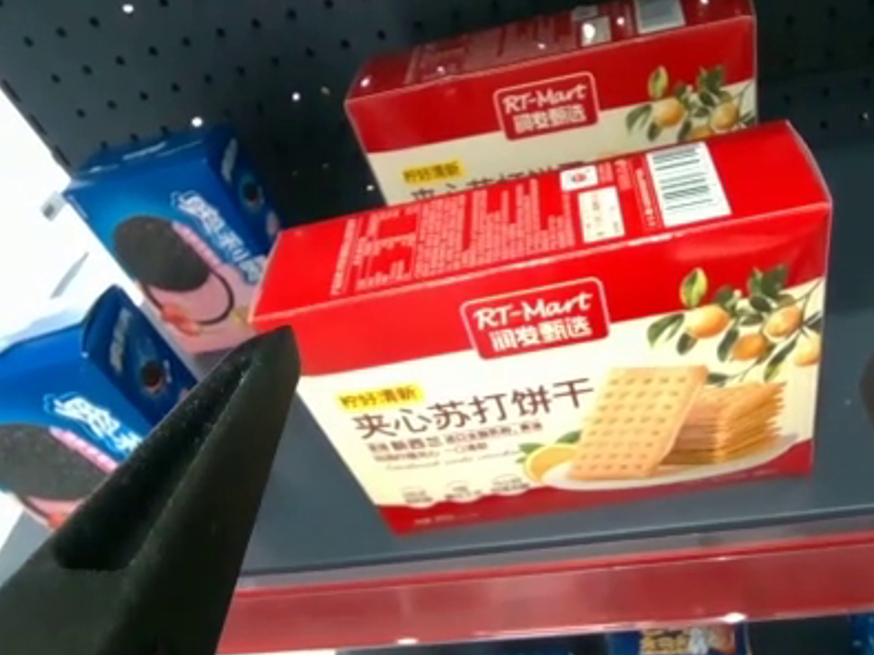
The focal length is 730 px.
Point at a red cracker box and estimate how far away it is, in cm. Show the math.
Location: (554, 321)
Edge pixels: (306, 401), (823, 290)
Apparent span = sqrt((823 - 306)**2 + (401 - 290)**2) = 529 px
Actual span ~ 19.9 cm
Depth = focal length * actual span / apparent span = 730 * 19.9 / 529 = 27.5 cm
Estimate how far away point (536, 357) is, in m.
0.266
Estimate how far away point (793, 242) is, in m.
0.236
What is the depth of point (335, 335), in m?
0.262
